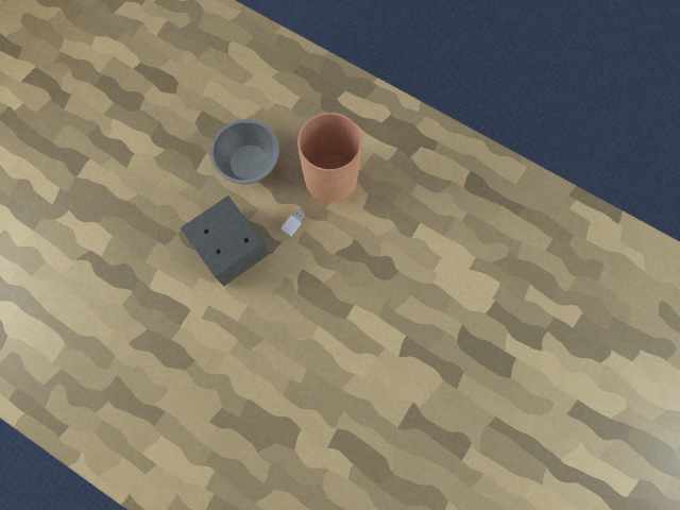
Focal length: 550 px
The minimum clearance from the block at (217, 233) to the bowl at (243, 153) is 0.02 m.
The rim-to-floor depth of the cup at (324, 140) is 0.10 m.
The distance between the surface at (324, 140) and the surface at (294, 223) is 0.11 m.
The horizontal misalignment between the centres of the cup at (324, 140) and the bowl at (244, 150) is 0.11 m.
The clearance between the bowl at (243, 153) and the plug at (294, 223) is 0.05 m.
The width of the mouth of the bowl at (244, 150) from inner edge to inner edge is 0.08 m.
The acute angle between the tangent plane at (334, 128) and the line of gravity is 1°.
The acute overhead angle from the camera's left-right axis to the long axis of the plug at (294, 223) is 55°.
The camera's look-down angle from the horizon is 75°.
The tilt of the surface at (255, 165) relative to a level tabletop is 0°.
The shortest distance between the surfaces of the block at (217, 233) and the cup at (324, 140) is 0.09 m.
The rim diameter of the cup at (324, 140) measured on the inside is 0.07 m.
